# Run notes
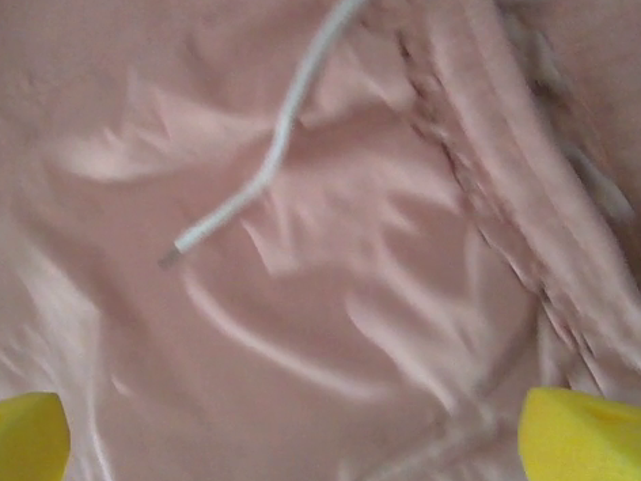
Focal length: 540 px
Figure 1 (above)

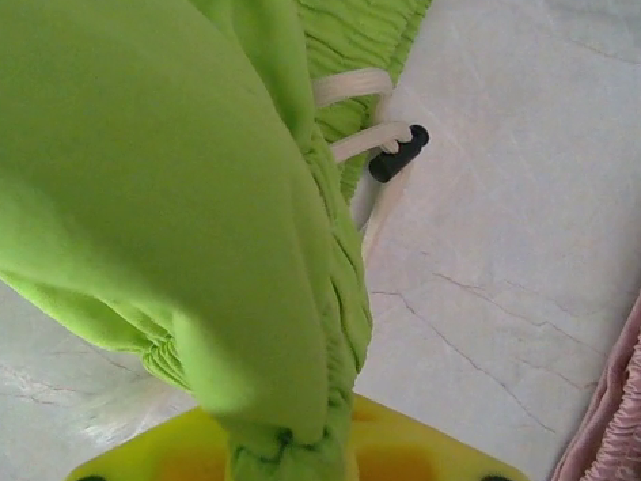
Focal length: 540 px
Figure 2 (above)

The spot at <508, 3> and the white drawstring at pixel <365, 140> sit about 0.08m from each other.
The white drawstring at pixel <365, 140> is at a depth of 0.16m.
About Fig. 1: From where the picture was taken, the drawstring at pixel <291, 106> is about 0.24m away.
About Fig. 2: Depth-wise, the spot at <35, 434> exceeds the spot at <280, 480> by 0.12m.
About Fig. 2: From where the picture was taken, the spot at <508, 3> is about 0.19m away.
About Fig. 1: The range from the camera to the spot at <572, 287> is 0.20m.
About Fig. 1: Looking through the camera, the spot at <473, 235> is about 0.21m away.
